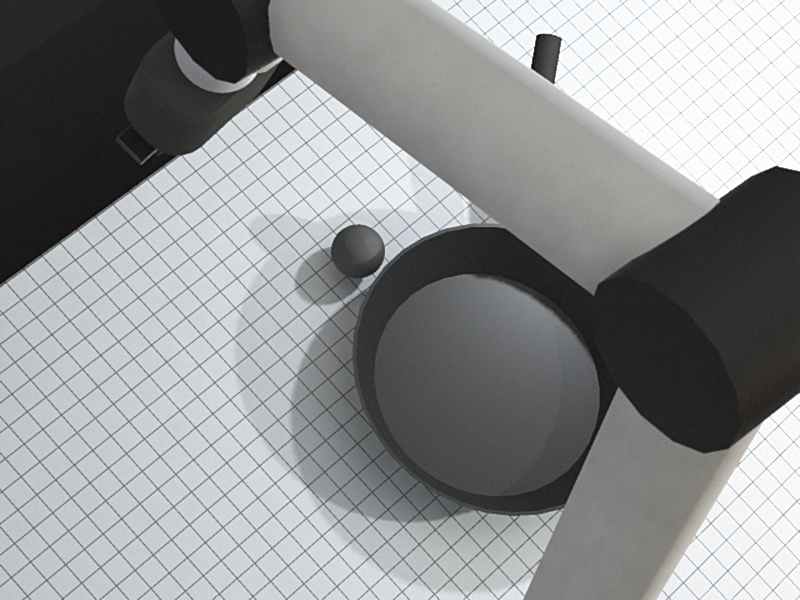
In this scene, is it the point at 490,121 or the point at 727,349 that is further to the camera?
the point at 490,121

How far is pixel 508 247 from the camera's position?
157.9cm

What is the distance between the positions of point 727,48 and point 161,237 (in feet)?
1.785

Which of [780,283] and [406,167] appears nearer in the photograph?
[780,283]

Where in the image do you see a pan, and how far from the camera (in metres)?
[483, 364], 1.564 metres

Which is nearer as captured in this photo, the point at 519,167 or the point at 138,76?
the point at 519,167

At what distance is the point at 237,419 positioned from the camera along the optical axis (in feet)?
4.924

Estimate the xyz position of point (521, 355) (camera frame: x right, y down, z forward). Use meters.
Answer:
(0.097, 0.044, 1.575)

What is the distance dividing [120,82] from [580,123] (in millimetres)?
1104

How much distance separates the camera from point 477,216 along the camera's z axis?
1.616 metres

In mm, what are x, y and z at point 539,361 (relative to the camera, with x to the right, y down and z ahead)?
(112, 49, 1577)

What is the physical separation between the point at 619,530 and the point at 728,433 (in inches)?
6.93

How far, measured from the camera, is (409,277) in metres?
1.557

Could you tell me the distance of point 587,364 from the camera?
1587 millimetres

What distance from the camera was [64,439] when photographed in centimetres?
146.2

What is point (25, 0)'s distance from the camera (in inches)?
62.39

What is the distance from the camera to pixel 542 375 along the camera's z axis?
1.573 meters

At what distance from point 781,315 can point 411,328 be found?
0.760m
